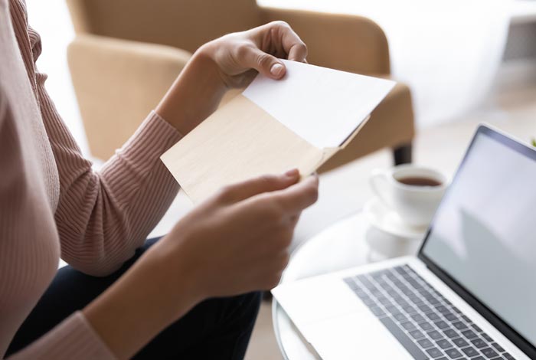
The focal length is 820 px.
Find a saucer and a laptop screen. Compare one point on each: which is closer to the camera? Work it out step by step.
Saucer: at (390, 220), depth ≈ 105.1 cm
Laptop screen: at (491, 230), depth ≈ 87.6 cm
Comparison: 87.6 < 105.1
Closer: laptop screen
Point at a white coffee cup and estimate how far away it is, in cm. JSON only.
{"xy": [410, 191], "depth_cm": 100.1}
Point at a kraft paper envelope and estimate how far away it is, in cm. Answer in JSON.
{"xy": [276, 127], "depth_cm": 75.4}
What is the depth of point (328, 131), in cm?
71.9
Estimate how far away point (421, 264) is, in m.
0.95
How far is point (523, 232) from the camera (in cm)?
84.1
